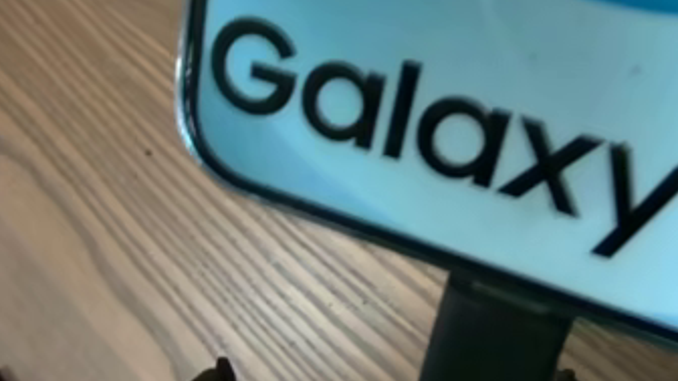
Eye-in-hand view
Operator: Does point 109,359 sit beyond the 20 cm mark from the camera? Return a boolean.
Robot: True
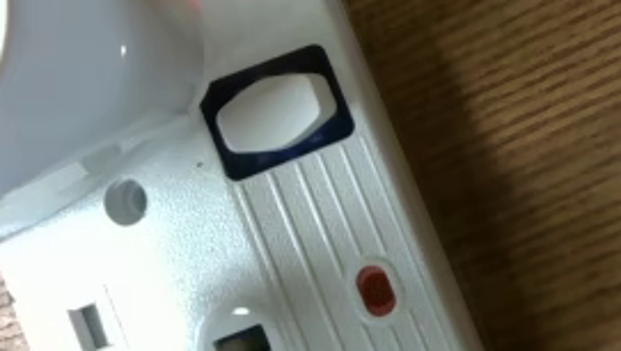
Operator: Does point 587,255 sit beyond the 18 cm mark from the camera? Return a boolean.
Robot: False
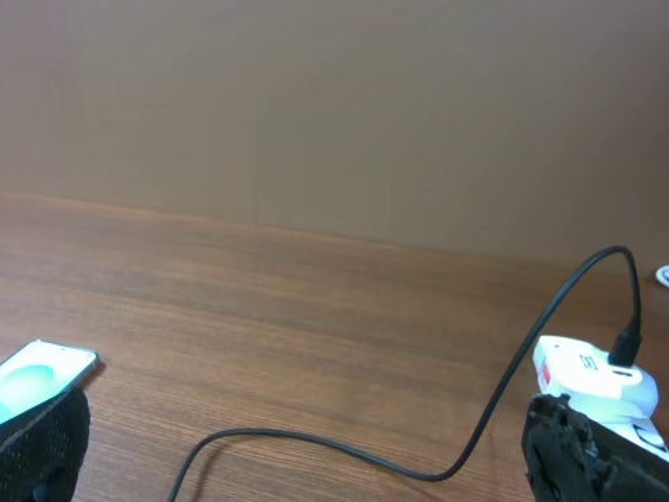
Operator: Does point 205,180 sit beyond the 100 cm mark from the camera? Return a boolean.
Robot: False
